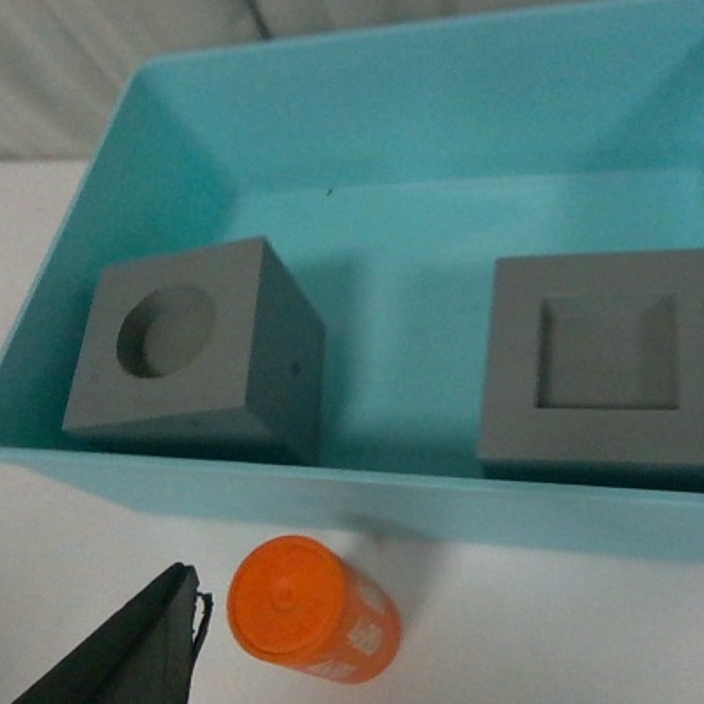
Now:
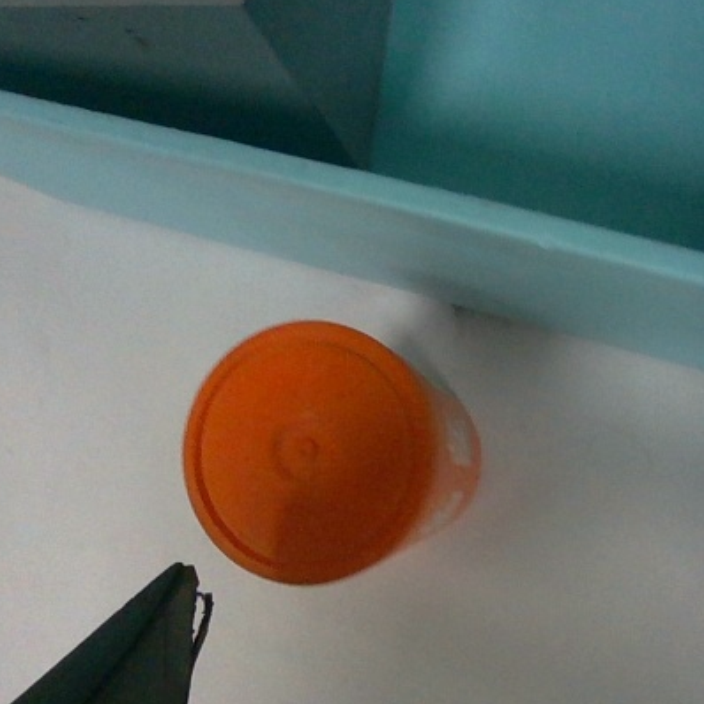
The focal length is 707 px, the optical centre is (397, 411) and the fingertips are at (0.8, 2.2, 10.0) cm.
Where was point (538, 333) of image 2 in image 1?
[424, 543]
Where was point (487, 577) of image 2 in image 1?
[411, 699]
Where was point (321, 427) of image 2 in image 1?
[292, 584]
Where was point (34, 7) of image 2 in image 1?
[148, 418]
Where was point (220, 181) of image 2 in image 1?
[237, 479]
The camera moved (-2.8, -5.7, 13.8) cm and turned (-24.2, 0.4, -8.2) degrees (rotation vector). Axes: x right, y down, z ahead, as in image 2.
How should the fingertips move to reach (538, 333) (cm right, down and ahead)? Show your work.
In image 1: (424, 543)
Lens distortion: small
With the camera's turn undone = (424, 543) rotated by (24.2, -0.4, 8.2) degrees = (422, 243)
Disparity in x = 422 - 538 = -116 px
Pixels from centre = 422 - 397 = 25 px
Depth = (focal length · move right - pixels from centre · move ahead) / disparity = (707 · (-2.8) - 25 · 13.8) / (-116) = (-1979.6 - 345) / (-116) = -2324.6 / (-116) = 20.0 cm
Right of the camera = (x - centre x) · depth / focal length = (538 - 397) · 20.0 / 707 = 4.0 cm
Down from the camera = (y - centre y) · depth / focal length = (333 - 411) · 20.0 / 707 = -2.2 cm
Offset = (right, down, depth) - fingertips = (4.0, -2.2, 20.0) - (0.8, 2.2, 10.0) = (3.2, -4.4, 10.0) cm
Would the fingertips close on that exact spot? no
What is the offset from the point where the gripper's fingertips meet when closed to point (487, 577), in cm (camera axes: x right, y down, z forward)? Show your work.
In image 1: (411, 699)
Lens distortion: small
With the camera's turn undone = (411, 699) rotated by (24.2, -0.4, 8.2) degrees = (388, 386)
Disparity in y = 386 - 577 = -191 px
Pixels from centre = 386 - 411 = -25 px
Depth = (focal length · move down - pixels from centre · move ahead) / disparity = (707 · (-5.7) - (-25) · 13.8) / (-191) = (-4029.9 - (-345)) / (-191) = -3684.9 / (-191) = 19.3 cm
Right of the camera = (x - centre x) · depth / focal length = (487 - 397) · 19.3 / 707 = 2.5 cm
Down from the camera = (y - centre y) · depth / focal length = (577 - 411) · 19.3 / 707 = 4.5 cm
Offset = (right, down, depth) - fingertips = (2.5, 4.5, 19.3) - (0.8, 2.2, 10.0) = (1.7, 2.3, 9.3) cm
Would the fingertips close on that exact spot? no
